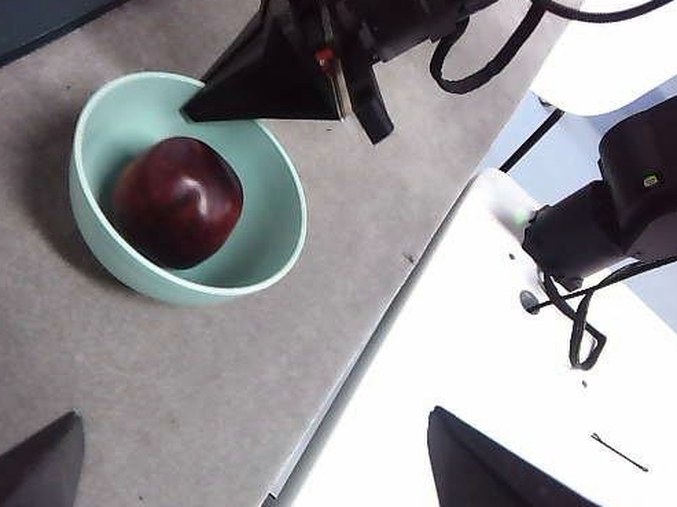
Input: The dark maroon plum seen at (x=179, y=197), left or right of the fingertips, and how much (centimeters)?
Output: I'd say 3.7 cm to the left.
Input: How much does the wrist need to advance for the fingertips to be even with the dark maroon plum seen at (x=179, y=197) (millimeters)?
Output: Looks like 178 mm.
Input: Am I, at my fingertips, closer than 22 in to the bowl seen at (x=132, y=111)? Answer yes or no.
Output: Yes.
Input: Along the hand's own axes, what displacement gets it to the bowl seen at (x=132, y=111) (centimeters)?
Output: It's 6.5 cm to the left, 3.8 cm up and 22.5 cm forward in the gripper's frame.
